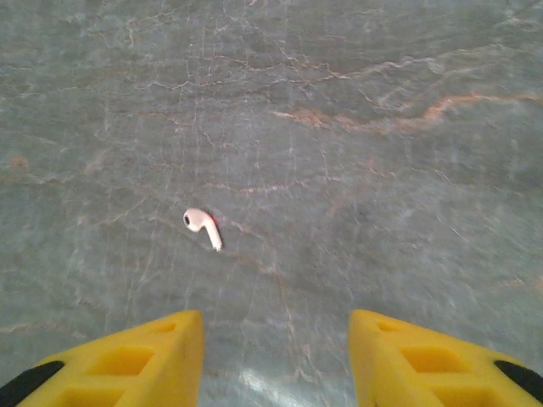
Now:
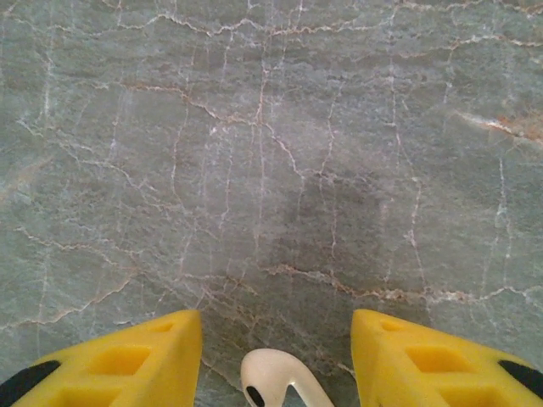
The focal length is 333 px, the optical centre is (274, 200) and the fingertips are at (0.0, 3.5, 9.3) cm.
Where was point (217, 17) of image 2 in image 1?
[176, 81]
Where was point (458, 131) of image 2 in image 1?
[273, 118]
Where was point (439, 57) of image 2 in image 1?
[264, 89]
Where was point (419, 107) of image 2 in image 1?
[257, 111]
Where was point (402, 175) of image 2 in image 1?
[252, 139]
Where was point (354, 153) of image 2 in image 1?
[233, 132]
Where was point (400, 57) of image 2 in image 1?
[249, 91]
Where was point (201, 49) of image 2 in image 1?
[170, 96]
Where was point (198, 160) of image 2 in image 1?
[171, 143]
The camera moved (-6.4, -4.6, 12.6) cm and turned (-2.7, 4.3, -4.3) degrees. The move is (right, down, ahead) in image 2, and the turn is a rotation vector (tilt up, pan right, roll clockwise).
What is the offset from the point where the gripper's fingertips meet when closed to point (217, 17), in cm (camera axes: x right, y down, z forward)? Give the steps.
Match in image 1: (176, 81)
Lens distortion: small
Without the rotation = (176, 81) rotated by (2.7, -4.3, 4.3) degrees = (156, 51)
Parallax in x = 156 - 217 = -61 px
Pixels from centre = 156 - 274 = -118 px
Depth = (focal length · move right - pixels from centre · move ahead) / parallax = (333 · (-6.4) - (-118) · 12.6) / (-61) = (-2131.2 - (-1486.8)) / (-61) = -644.4 / (-61) = 10.6 cm
Right of the camera = (x - centre x) · depth / focal length = (217 - 274) · 10.6 / 333 = -1.8 cm
Down from the camera = (y - centre y) · depth / focal length = (17 - 200) · 10.6 / 333 = -5.8 cm
Offset = (right, down, depth) - fingertips = (-1.8, -5.8, 10.6) - (0.0, 3.5, 9.3) = (-1.8, -9.3, 1.3) cm
Between the fingers? no
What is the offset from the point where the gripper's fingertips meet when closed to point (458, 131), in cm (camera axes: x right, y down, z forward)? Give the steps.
Match in image 1: (273, 118)
Lens distortion: small
Without the rotation = (273, 118) rotated by (2.7, -4.3, 4.3) degrees = (255, 100)
Parallax in x = 255 - 458 = -203 px
Pixels from centre = 255 - 274 = -19 px
Depth = (focal length · move right - pixels from centre · move ahead) / parallax = (333 · (-6.4) - (-19) · 12.6) / (-203) = (-2131.2 - (-239.4)) / (-203) = -1891.8 / (-203) = 9.3 cm
Right of the camera = (x - centre x) · depth / focal length = (458 - 274) · 9.3 / 333 = 5.1 cm
Down from the camera = (y - centre y) · depth / focal length = (131 - 200) · 9.3 / 333 = -1.9 cm
Offset = (right, down, depth) - fingertips = (5.1, -1.9, 9.3) - (0.0, 3.5, 9.3) = (5.1, -5.4, 0.0) cm
Between the fingers? no
